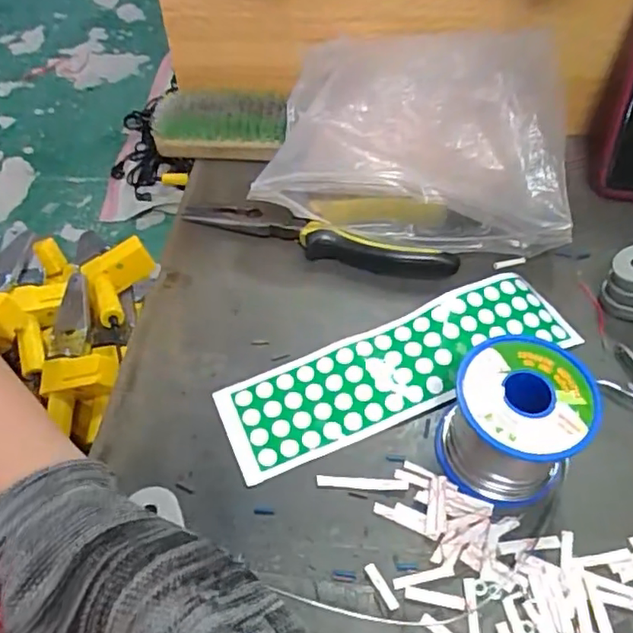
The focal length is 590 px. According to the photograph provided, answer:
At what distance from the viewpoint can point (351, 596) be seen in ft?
0.934

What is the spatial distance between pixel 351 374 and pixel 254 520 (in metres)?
0.099

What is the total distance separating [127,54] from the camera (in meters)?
2.176

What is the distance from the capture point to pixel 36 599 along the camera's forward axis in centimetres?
20.7

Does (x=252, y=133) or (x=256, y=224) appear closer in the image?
(x=256, y=224)

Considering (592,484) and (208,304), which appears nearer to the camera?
(592,484)

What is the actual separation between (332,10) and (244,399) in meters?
0.287

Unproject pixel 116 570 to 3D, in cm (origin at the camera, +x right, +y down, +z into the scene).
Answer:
(-6.8, 8.6, 20.2)

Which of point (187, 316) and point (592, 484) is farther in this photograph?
point (187, 316)

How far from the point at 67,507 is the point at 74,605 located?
44 millimetres

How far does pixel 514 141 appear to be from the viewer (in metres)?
0.395

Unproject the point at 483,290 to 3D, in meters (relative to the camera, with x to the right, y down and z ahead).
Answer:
(0.106, -0.017, 0.378)

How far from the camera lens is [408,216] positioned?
1.331 ft

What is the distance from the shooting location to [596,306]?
1.273ft

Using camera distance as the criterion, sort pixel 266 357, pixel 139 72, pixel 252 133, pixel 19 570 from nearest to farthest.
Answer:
pixel 19 570
pixel 266 357
pixel 252 133
pixel 139 72

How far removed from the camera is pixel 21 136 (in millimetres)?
1876

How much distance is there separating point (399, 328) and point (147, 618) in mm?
226

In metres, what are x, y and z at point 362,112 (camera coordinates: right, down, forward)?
(0.030, -0.133, 0.389)

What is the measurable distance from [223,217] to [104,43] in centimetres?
220.8

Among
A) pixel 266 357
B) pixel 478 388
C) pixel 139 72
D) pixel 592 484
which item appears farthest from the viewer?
pixel 139 72

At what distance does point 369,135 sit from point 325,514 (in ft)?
0.771

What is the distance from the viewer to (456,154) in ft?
1.279

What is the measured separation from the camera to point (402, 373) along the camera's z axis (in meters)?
0.350
